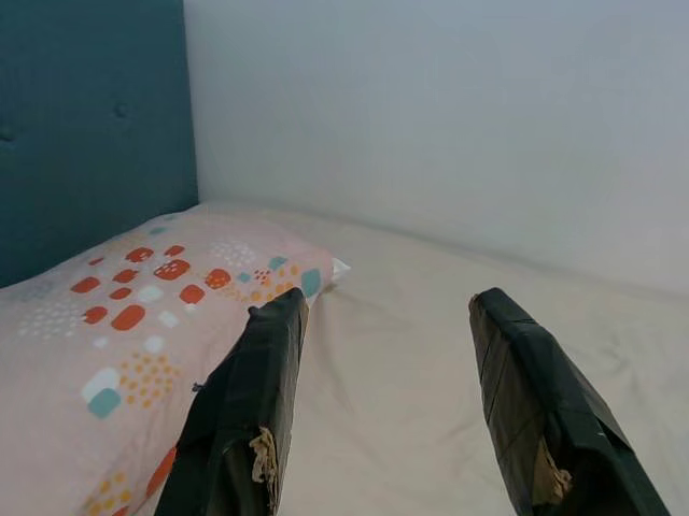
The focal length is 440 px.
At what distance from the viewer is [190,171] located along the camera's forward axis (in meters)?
1.033

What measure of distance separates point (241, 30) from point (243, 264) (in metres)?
0.567

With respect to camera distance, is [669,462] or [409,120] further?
[409,120]

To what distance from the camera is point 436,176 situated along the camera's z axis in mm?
913

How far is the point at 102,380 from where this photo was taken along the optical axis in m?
0.412

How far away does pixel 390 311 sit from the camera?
74.9 centimetres

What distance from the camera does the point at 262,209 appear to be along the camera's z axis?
1.036 metres

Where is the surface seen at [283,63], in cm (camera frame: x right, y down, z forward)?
(-12.3, -39.3, 90.0)

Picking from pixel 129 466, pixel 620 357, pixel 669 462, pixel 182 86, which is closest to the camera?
pixel 129 466

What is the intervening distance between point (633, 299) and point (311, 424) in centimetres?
69.4

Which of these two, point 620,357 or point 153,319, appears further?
point 620,357

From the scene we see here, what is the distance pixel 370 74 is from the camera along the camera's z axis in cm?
86.4

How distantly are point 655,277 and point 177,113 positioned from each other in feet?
3.442

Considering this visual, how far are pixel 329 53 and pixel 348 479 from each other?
75.4 centimetres

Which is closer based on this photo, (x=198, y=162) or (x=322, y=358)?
(x=322, y=358)

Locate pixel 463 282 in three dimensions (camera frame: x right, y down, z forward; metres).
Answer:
(0.229, 0.053, 0.837)

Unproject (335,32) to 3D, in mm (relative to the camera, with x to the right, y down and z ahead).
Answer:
(-15, -432, 849)

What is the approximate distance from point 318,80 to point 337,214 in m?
0.294

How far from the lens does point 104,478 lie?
38.1cm

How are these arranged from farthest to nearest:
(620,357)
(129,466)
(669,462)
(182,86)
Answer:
(182,86), (620,357), (669,462), (129,466)

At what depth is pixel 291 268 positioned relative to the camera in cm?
63.4

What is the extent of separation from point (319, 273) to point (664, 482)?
0.506m

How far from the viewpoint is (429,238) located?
0.978 metres
